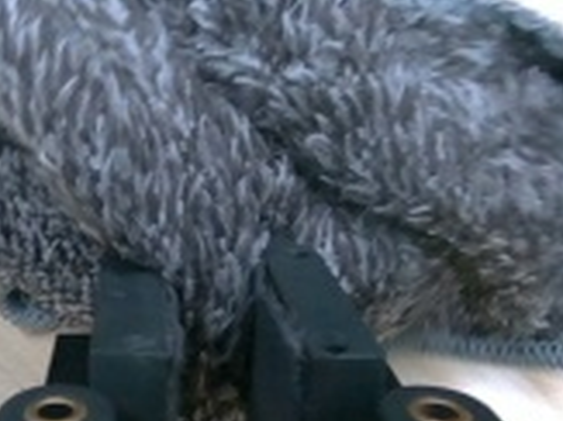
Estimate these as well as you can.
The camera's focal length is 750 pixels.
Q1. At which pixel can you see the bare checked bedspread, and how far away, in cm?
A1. bare checked bedspread not visible

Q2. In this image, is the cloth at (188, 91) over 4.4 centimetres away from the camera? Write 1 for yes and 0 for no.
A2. 1

